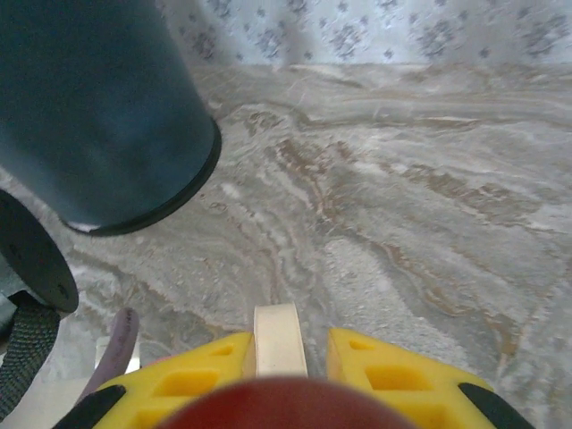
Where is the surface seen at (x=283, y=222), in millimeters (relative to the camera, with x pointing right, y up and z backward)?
(-4, -8, -358)

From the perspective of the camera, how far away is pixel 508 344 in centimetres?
24.9

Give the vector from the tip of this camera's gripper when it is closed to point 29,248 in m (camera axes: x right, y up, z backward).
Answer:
(-0.094, 0.023, -0.031)

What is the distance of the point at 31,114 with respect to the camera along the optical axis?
0.28 meters

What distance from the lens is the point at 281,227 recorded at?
1.164 ft

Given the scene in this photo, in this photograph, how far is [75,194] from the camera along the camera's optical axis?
35.2 centimetres

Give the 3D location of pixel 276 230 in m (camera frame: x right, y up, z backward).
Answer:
(-0.011, -0.015, -0.355)

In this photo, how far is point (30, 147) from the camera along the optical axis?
301 mm

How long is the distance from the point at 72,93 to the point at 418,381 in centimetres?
32.0

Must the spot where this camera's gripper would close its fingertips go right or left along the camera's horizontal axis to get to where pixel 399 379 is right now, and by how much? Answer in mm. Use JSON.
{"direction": "right", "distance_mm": 22}

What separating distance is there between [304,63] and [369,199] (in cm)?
28.1

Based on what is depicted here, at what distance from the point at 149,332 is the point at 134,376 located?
0.28m

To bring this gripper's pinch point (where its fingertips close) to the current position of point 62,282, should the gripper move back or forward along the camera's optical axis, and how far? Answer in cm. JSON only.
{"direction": "forward", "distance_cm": 4.1}

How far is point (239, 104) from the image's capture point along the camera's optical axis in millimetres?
501

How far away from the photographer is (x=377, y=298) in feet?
0.95

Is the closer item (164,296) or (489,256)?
(489,256)

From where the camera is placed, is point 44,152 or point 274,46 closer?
point 44,152

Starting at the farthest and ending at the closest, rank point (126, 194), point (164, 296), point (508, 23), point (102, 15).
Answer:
point (508, 23)
point (126, 194)
point (164, 296)
point (102, 15)

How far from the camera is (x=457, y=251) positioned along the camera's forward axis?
30.0 cm

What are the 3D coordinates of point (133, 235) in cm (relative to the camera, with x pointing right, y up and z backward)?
(-17.3, -2.3, -39.2)

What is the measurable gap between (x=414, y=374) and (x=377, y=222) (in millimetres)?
273

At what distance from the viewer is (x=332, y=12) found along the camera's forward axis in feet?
1.48

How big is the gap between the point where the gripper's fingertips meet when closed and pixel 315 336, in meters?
0.20

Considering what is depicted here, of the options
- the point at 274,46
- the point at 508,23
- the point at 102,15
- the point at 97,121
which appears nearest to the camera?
the point at 102,15

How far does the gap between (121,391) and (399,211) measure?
1.012 feet

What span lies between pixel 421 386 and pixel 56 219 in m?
0.49

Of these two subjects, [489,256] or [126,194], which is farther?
[126,194]
